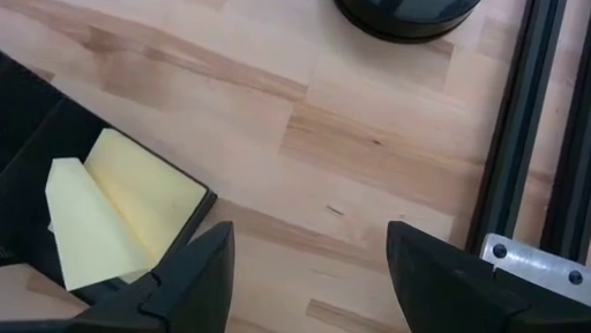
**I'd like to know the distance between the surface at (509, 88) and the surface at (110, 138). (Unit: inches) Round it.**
About 12 in apart.

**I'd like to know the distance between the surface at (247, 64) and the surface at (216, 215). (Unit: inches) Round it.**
About 5 in apart.

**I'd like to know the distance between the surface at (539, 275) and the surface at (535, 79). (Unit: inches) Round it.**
About 6 in apart.

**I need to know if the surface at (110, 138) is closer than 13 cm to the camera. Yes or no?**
no

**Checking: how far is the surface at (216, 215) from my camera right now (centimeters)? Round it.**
Around 26 cm.

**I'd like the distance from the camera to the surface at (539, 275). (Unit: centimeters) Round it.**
Roughly 25 cm from the viewpoint.

